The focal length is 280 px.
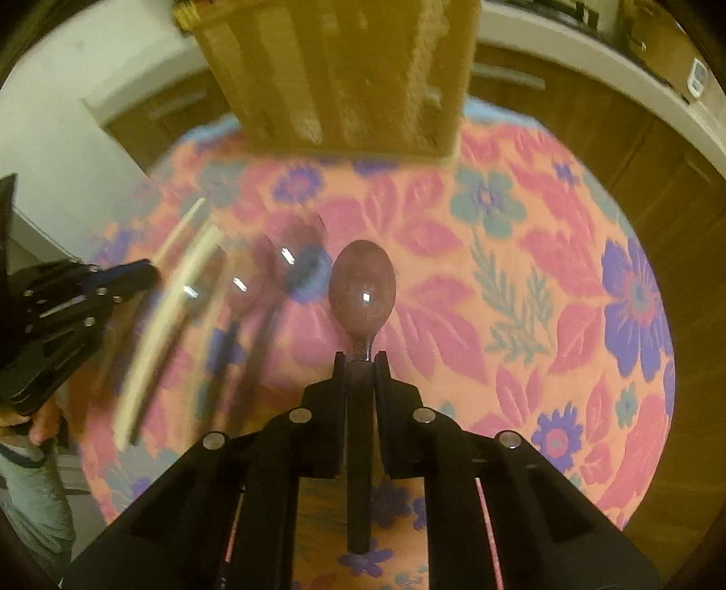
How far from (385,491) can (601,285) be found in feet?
0.644

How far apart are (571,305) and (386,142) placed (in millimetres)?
172

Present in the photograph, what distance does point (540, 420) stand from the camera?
0.124 meters

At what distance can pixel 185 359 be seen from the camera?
157 millimetres

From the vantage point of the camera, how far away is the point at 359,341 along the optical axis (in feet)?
0.453

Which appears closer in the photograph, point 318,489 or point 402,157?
point 318,489

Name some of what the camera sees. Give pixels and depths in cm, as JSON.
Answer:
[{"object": "spoon", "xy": [361, 283], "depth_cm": 13.6}]

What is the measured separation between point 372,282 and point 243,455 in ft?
0.316

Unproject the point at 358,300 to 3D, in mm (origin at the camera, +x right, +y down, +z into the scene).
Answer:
(-1, 2, 134)

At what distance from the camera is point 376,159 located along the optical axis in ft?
0.650

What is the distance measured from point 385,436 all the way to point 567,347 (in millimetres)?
135

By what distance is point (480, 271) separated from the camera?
6.26 inches

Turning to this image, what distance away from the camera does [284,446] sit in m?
0.066

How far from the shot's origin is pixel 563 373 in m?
0.131

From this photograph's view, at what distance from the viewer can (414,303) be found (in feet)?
0.513

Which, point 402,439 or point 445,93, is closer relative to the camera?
point 402,439

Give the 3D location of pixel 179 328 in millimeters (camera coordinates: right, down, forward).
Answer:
(-128, 23, 165)

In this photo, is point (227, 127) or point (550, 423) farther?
point (227, 127)
